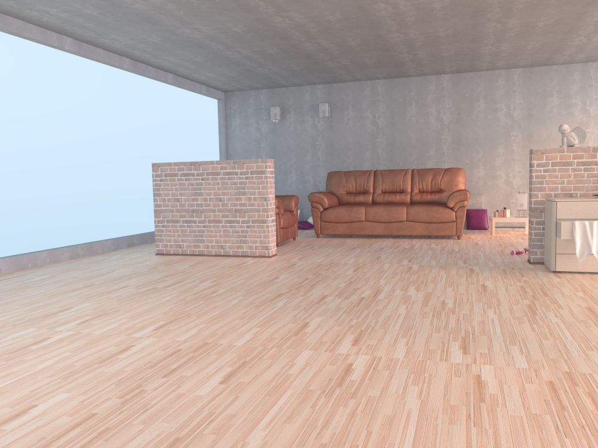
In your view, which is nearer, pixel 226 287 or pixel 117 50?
pixel 226 287

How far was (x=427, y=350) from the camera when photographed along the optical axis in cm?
244

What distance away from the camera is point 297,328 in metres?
2.85

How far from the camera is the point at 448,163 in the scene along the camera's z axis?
8.41 metres

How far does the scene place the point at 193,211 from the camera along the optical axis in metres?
5.78

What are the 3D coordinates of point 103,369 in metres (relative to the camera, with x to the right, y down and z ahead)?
(-0.86, 0.64, 2.28)

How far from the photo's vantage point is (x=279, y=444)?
5.22ft

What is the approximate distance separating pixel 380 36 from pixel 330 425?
5.23 m

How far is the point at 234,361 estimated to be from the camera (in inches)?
92.1

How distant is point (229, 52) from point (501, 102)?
14.2 feet

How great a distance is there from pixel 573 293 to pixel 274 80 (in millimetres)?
6152

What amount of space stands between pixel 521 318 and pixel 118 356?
7.17ft

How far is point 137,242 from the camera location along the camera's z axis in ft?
23.0

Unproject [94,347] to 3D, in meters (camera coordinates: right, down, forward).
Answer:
(-1.03, 0.62, 2.60)

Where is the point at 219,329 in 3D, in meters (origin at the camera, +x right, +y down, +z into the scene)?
(-0.44, 0.58, 2.87)

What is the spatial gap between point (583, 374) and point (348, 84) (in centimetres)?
733

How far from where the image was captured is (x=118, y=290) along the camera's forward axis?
399cm

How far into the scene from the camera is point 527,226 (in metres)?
7.54

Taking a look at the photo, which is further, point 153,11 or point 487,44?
point 487,44

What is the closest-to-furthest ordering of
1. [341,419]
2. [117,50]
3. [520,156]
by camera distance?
1. [341,419]
2. [117,50]
3. [520,156]

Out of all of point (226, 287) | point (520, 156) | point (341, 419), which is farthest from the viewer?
point (520, 156)

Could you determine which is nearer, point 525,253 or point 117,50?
point 525,253

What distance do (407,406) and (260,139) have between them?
790 centimetres
